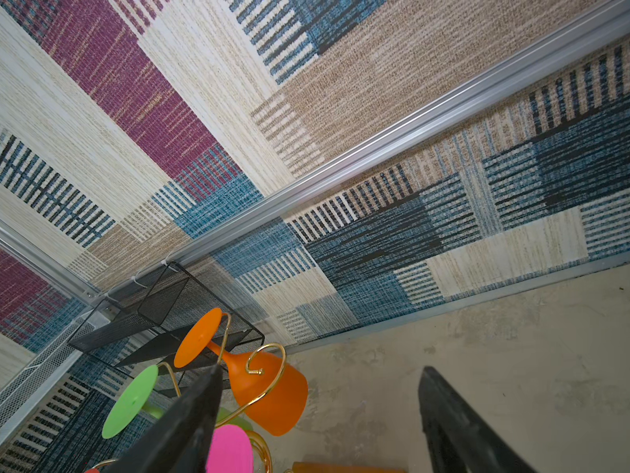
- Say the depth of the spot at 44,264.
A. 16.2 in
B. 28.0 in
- B. 28.0 in
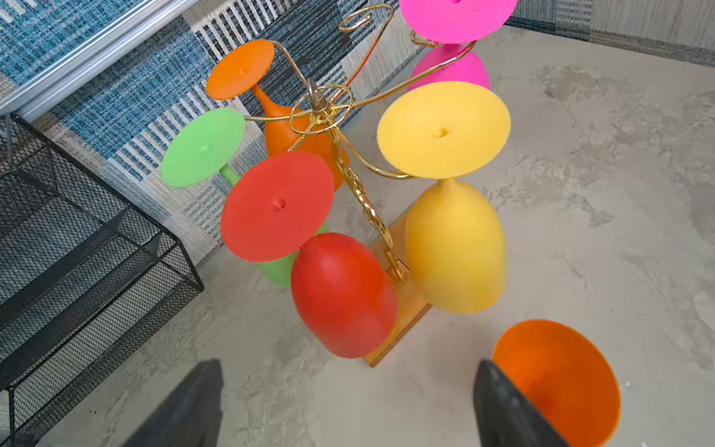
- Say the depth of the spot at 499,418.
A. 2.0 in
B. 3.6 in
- B. 3.6 in
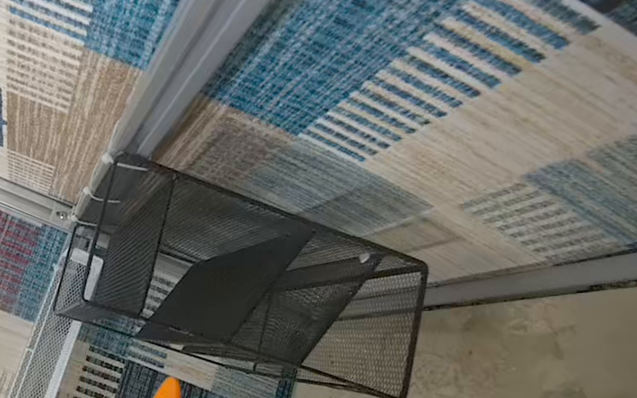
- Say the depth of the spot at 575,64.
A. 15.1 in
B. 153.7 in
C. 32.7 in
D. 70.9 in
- A. 15.1 in
